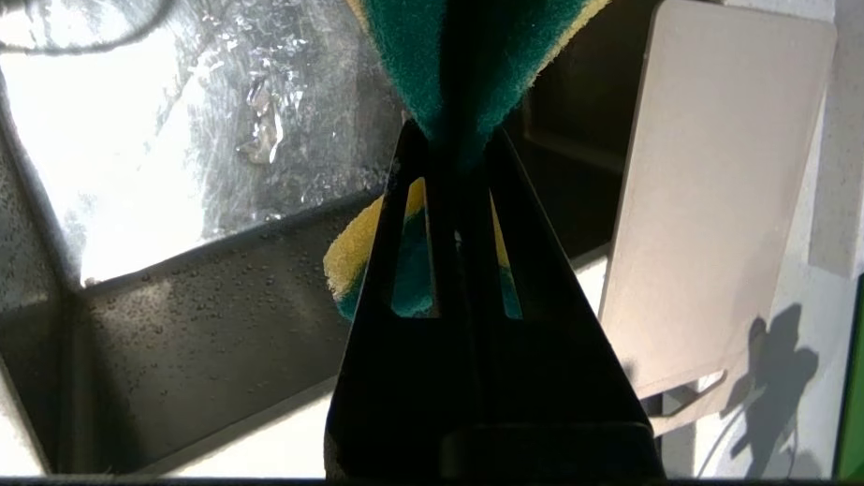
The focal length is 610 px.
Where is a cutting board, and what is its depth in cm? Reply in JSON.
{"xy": [736, 70], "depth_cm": 47.3}
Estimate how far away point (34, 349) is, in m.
0.32
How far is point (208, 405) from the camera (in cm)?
36.6
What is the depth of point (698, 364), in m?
0.55
